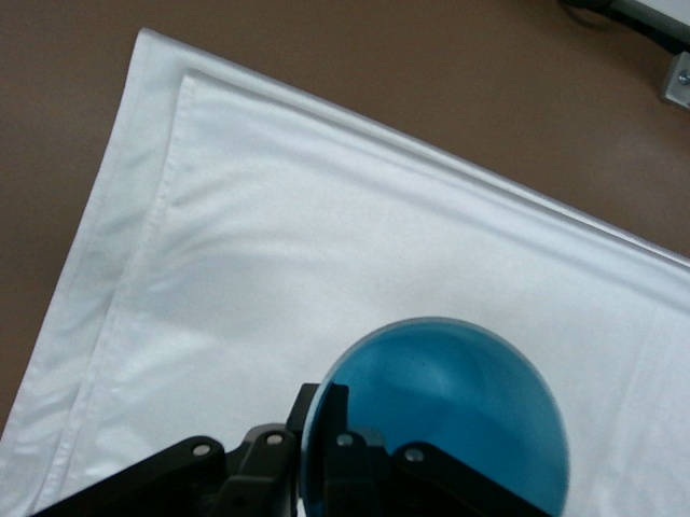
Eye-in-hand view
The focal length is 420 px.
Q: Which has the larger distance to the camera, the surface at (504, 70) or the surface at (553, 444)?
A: The surface at (504, 70)
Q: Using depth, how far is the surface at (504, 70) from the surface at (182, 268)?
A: 0.302 m
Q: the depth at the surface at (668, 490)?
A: 0.393 m
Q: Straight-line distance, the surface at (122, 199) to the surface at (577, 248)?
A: 0.372 m
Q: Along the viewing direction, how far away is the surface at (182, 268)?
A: 0.321 m
